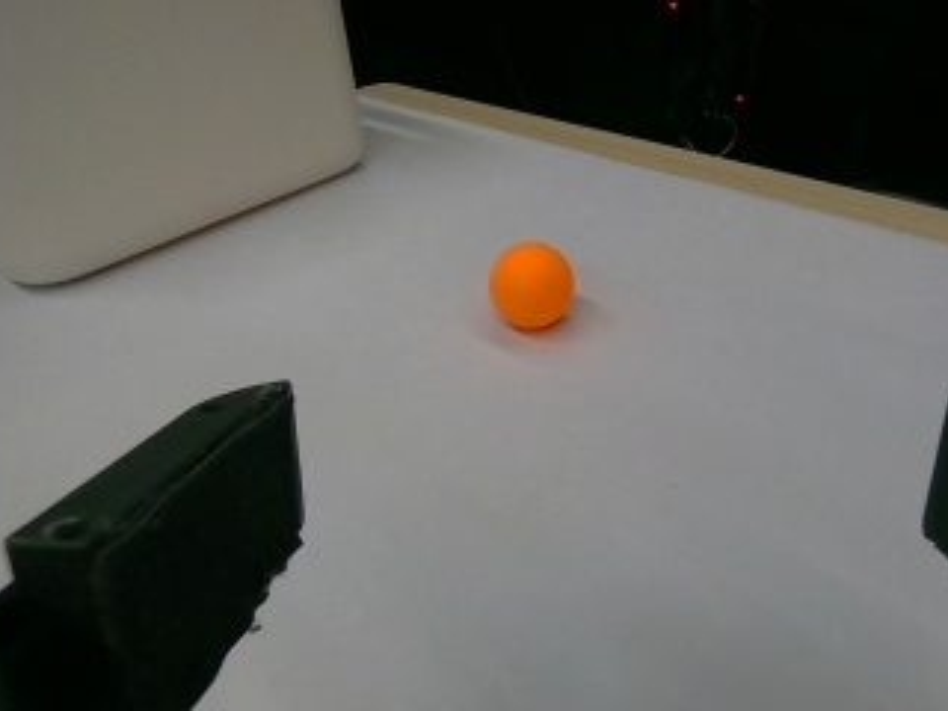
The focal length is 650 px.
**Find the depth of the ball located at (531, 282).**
It's about 28.7 centimeters away.

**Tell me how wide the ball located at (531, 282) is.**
It measures about 3.8 centimeters.

